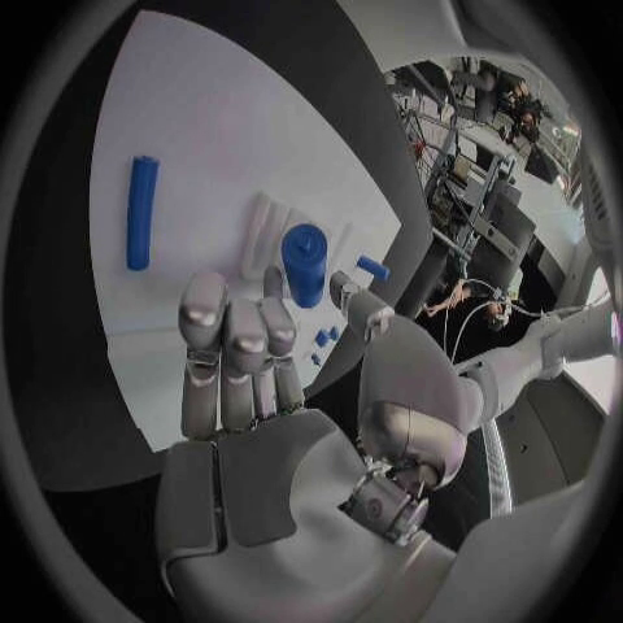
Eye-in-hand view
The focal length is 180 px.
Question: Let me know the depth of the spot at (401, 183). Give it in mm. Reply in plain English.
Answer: About 214 millimetres from the camera.

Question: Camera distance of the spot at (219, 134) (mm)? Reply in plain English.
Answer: 74 millimetres, roughly.

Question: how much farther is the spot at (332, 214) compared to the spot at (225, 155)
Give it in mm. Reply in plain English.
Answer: About 83 millimetres.

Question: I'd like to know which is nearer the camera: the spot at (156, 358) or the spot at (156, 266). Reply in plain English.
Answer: the spot at (156, 266)

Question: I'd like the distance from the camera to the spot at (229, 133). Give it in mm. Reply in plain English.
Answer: About 77 millimetres.

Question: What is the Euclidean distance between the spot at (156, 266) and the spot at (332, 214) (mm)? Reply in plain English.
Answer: Around 160 millimetres.

